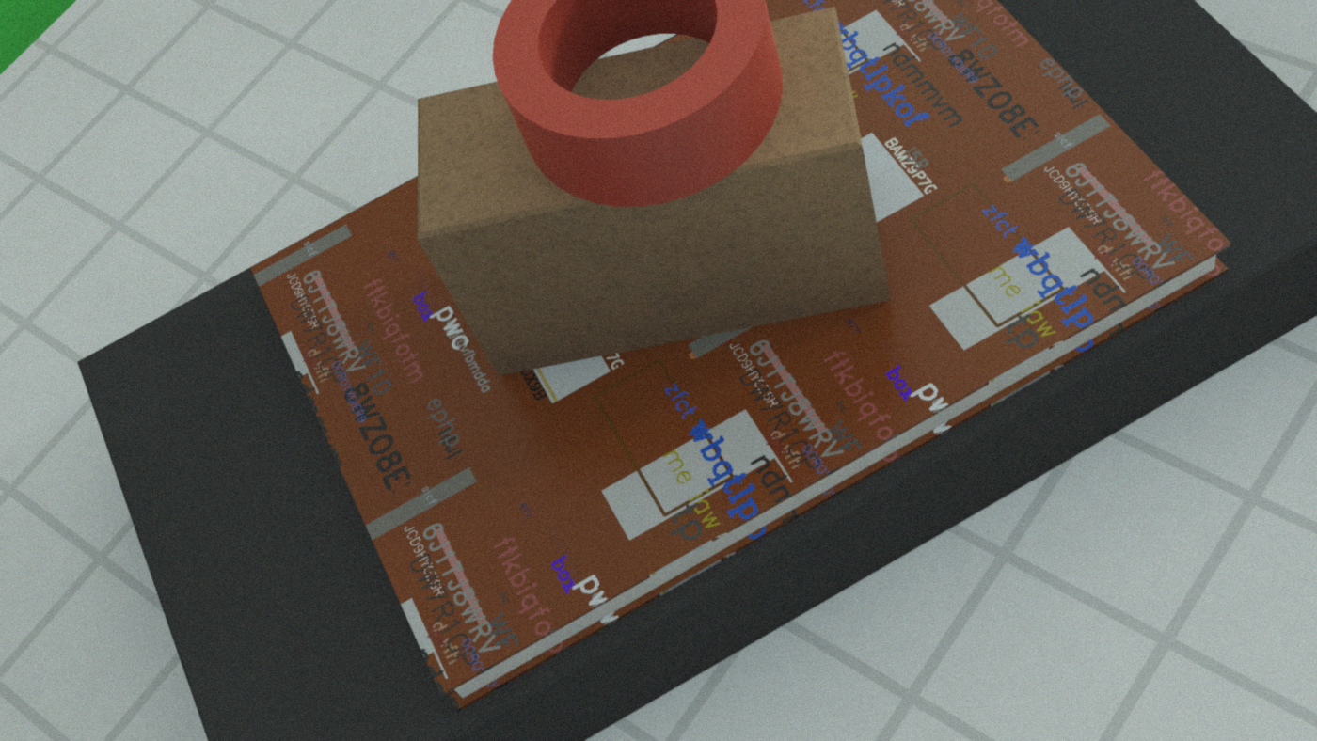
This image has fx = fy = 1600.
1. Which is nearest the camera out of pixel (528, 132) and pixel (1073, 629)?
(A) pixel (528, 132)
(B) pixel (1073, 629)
(A) pixel (528, 132)
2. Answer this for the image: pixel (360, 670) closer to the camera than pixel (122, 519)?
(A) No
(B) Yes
(B) Yes
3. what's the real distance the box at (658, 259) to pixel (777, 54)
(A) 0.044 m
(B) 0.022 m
(A) 0.044 m
